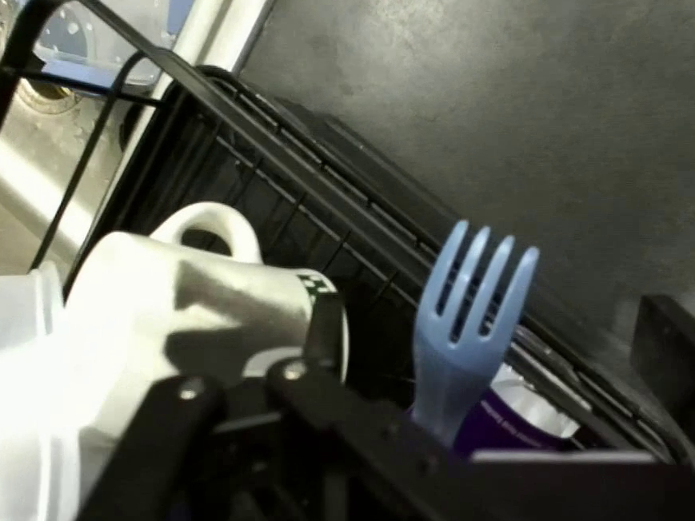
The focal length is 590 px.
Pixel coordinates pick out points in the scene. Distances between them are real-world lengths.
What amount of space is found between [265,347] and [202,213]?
0.077 meters

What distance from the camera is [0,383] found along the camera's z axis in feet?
0.687

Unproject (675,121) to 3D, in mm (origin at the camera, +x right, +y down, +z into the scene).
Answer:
(140, -59, 242)

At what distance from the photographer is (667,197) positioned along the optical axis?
0.810ft

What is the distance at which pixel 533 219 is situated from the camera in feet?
0.893

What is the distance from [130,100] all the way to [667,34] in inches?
9.44

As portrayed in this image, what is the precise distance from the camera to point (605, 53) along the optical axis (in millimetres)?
250

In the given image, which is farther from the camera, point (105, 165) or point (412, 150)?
point (105, 165)

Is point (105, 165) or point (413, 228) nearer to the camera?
point (413, 228)

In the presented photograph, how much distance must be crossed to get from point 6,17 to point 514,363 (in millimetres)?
599

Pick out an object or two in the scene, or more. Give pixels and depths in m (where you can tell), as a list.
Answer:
- blue fork (468, 330)
- white mug (223, 286): 0.214 m
- purple bottle (510, 430): 0.191 m

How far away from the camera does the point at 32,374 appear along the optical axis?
8.26 inches

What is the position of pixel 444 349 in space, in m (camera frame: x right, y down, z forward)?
(0.028, 0.026, 0.171)

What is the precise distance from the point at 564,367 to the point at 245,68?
23.3cm

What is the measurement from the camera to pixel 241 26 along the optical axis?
321mm

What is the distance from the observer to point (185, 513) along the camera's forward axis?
84mm

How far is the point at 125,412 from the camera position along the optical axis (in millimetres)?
194

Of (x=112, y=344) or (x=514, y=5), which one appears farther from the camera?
(x=514, y=5)
